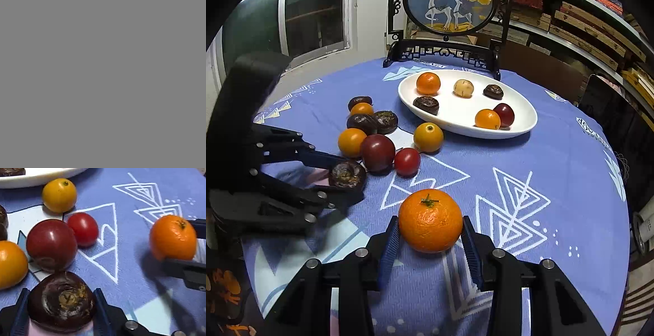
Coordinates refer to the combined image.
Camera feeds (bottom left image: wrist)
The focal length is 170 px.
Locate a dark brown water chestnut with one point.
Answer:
[61, 308]

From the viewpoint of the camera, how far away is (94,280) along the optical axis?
0.140 metres

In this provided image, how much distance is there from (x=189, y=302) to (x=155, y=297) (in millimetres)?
41

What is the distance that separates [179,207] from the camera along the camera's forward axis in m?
0.234

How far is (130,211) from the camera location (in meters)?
0.200

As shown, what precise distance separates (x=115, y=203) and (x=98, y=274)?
0.099 metres

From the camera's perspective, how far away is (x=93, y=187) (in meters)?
0.211

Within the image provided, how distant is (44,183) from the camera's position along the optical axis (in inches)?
6.76

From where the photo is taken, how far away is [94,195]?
202 millimetres

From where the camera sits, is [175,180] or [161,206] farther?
[175,180]

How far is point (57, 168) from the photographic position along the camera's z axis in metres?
0.214

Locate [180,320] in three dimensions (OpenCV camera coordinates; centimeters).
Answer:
(7.5, 6.1, 13.6)

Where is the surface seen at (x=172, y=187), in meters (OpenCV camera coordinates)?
(0.127, -0.109, 0.265)

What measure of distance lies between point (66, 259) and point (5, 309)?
0.056 meters

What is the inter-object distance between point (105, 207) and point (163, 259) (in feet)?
0.321

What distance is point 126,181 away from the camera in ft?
0.779

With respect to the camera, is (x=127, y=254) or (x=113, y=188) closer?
(x=127, y=254)

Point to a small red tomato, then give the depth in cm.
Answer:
(83, 229), 14.2 cm

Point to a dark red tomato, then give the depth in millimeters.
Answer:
(51,245), 112 millimeters

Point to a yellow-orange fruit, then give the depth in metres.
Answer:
[59,195], 0.151 metres

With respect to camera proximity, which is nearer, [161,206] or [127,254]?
[127,254]
